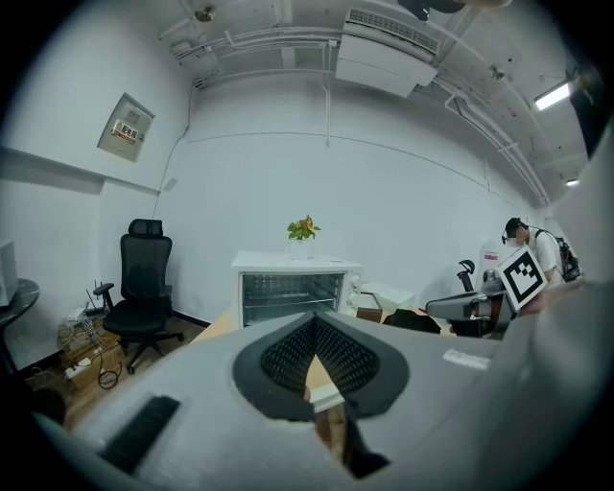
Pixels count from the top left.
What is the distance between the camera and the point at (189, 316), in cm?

about 130.3 cm

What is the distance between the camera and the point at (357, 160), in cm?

about 123.7 cm

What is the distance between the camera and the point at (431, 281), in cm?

about 132.0 cm

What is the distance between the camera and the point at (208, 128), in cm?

about 120.2 cm

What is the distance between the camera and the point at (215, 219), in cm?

about 125.2 cm

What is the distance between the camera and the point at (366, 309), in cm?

about 52.9 cm

